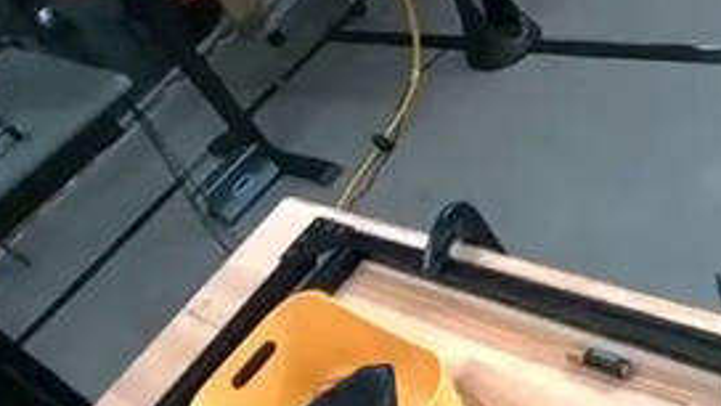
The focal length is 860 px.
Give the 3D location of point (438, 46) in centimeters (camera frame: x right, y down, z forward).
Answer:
(28.4, -54.2, 303.6)

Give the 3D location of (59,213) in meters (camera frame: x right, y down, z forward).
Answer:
(-1.145, 0.048, 3.574)

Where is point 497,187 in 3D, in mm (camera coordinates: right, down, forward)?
(369, -42, 2275)

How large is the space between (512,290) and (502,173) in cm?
165.1

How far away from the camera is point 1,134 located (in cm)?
114.1

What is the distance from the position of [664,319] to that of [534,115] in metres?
1.907

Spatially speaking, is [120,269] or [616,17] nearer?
[616,17]

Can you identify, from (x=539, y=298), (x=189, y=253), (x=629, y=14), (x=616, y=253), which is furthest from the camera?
(x=189, y=253)

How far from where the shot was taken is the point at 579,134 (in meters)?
2.263

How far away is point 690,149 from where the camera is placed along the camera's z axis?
198.9cm

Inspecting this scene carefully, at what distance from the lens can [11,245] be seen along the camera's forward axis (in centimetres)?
359.1

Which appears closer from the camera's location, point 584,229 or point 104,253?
point 584,229

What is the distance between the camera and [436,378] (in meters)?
0.587

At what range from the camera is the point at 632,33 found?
248.4 centimetres

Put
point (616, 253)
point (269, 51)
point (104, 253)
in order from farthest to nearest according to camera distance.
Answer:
1. point (269, 51)
2. point (104, 253)
3. point (616, 253)

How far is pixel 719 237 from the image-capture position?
5.718 feet

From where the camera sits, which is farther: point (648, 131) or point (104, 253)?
point (104, 253)

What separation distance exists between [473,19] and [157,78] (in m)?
1.490

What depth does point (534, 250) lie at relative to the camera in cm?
201.3

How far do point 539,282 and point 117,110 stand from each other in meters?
0.652

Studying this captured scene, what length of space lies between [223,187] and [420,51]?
828 mm

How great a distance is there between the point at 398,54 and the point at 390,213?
0.914m

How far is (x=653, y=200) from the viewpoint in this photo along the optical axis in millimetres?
1926
